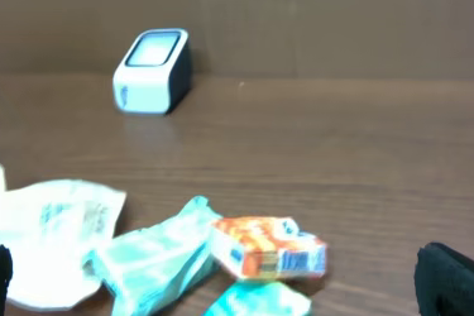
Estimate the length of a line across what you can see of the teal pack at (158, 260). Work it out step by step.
Physical span ≈ 6.1 cm
Opposite edges: (142, 229), (177, 297)
Span in pixels = √((177 - 142)² + (297 - 229)²) = 76 px
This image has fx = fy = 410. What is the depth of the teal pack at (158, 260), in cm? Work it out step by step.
Depth = focal length · physical span / span in pixels = 410 · 6.1 / 76 = 32.9 cm
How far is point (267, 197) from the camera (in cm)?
39.3
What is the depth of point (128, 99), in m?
0.59
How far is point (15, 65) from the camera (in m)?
0.91
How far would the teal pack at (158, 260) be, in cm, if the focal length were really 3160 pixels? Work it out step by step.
Depth = focal length · physical span / span in pixels = 3160 · 6.1 / 76 = 253.6 cm
